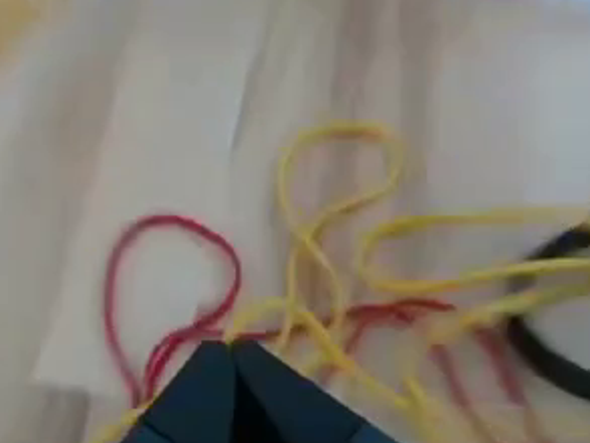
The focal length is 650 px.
| camera depth of the spot at (31, 83) | 23 cm |
| depth of the spot at (544, 59) | 22 cm |
| estimated depth of the spot at (407, 154) | 21 cm |
| the spot at (101, 172) z distance from camera | 21 cm |
